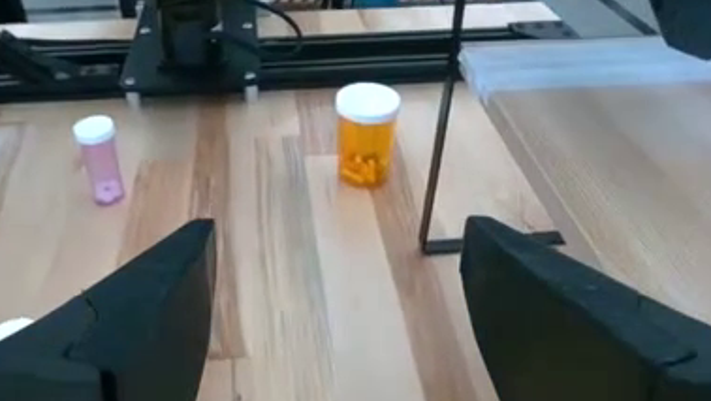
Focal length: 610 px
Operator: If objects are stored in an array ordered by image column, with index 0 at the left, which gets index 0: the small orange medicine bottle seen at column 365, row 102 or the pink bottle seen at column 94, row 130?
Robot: The pink bottle
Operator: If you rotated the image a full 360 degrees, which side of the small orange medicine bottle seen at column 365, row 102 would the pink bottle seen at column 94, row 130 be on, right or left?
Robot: Left
